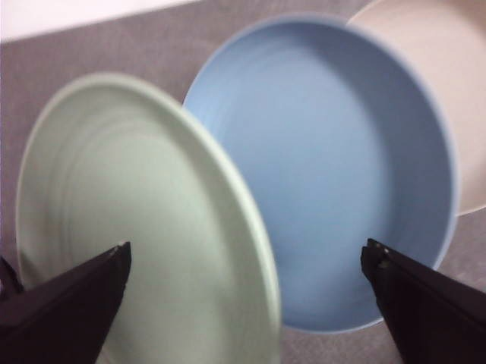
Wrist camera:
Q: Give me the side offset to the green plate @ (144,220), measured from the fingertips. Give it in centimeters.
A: left by 5.7 cm
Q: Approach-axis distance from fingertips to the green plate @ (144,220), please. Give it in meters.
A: approximately 0.055 m
